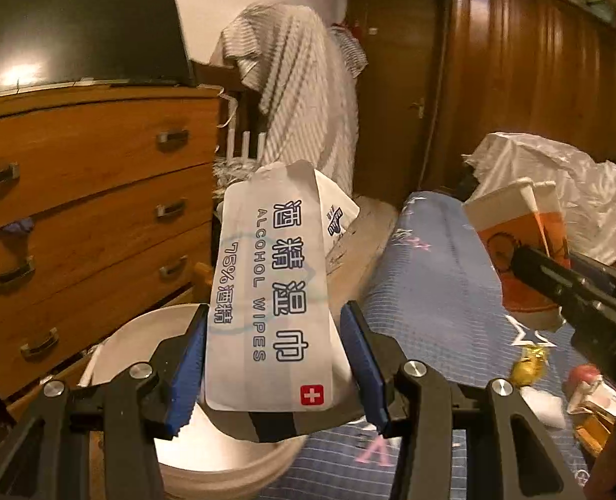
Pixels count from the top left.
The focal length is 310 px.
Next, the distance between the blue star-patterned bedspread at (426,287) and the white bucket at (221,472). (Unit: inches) 19.8 in
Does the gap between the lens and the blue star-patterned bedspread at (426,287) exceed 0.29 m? yes
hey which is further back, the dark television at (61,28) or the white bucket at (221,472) the dark television
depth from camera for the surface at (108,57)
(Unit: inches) 22.2 in
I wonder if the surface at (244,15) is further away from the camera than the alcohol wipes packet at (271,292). yes
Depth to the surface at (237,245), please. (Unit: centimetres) 10.9 cm
